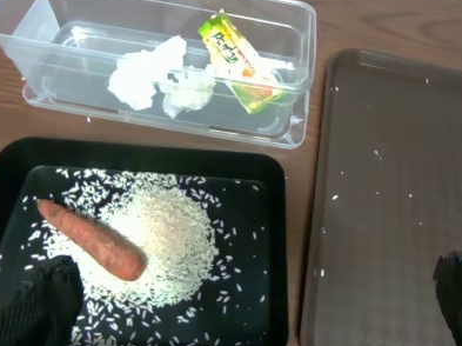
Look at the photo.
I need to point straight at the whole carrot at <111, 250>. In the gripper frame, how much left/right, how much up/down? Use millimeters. Left 127 millimeters, down 162 millimeters
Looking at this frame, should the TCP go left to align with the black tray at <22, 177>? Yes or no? Yes
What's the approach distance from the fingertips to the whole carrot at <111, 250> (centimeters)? Approx. 18.5 centimeters
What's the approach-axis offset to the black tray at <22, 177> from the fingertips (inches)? Approx. 9.9 inches
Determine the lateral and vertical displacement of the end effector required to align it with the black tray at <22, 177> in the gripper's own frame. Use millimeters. Left 234 millimeters, down 130 millimeters
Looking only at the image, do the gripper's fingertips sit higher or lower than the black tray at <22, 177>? Lower
